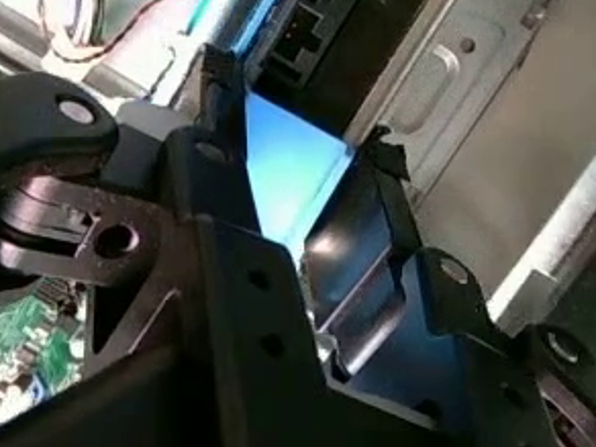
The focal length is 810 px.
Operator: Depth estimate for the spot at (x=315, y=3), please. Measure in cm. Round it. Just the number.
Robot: 15
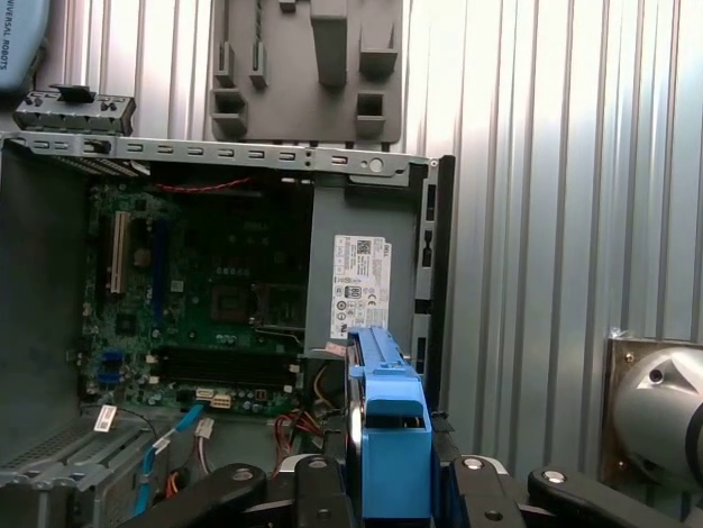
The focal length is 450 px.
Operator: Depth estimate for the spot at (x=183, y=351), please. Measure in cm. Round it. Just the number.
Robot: 47
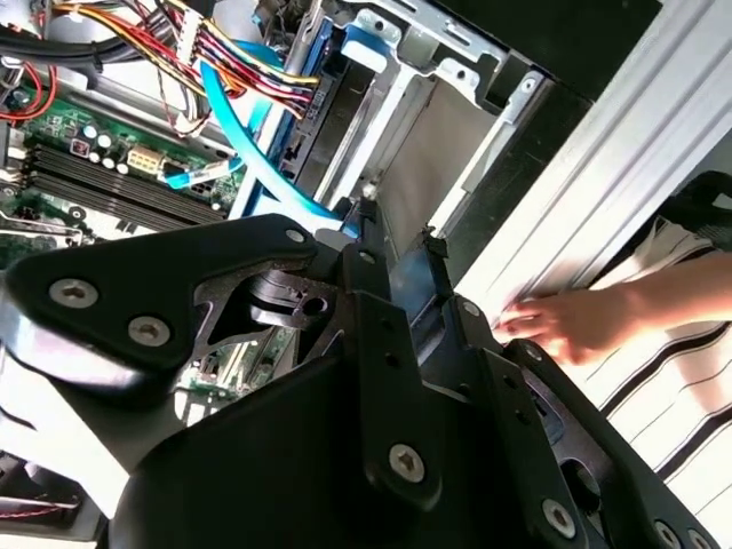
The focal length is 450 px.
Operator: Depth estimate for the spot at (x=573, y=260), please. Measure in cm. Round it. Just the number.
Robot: 44
